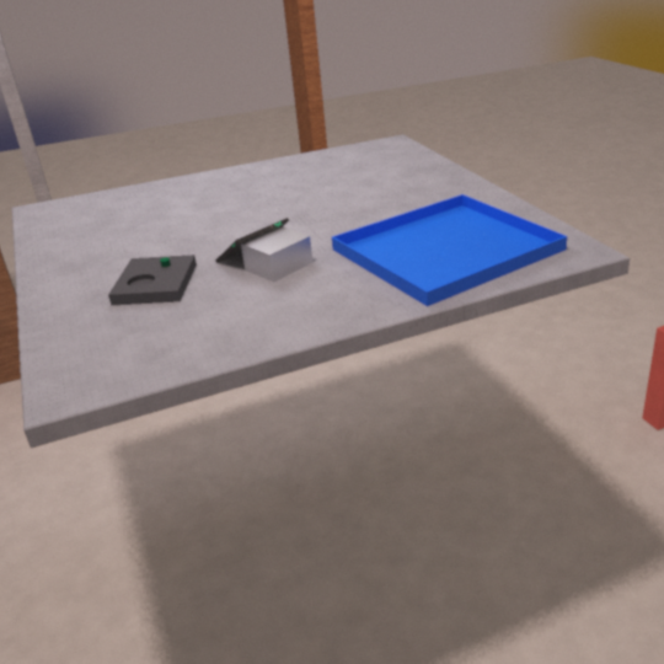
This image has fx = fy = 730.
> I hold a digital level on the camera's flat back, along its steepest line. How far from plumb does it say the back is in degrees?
31
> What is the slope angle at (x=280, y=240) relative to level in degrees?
0
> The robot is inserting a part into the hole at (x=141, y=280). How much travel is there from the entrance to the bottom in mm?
8
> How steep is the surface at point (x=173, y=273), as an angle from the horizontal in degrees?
0
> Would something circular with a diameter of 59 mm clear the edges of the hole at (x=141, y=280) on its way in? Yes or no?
no
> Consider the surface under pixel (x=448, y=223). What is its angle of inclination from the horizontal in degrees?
0
